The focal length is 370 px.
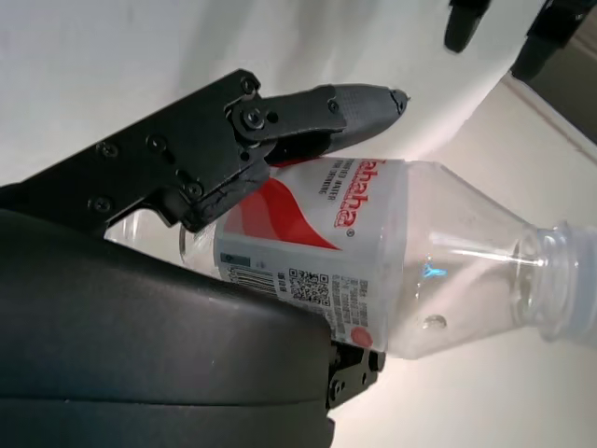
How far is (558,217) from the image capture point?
0.879m

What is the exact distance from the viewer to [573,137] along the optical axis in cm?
89.9

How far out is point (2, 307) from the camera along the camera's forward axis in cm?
4.5
